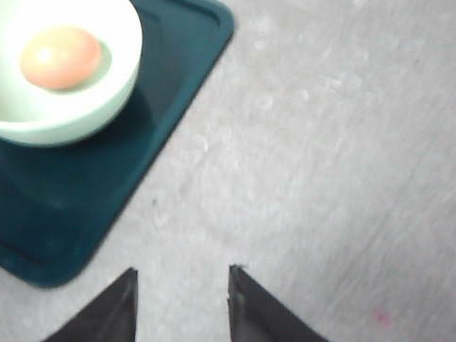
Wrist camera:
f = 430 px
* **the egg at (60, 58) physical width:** 5.8 cm.
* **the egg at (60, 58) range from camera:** 29.8 cm.
